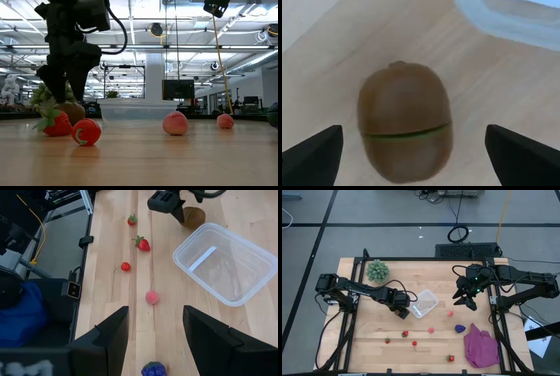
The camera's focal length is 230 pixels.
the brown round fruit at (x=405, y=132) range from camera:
11 centimetres
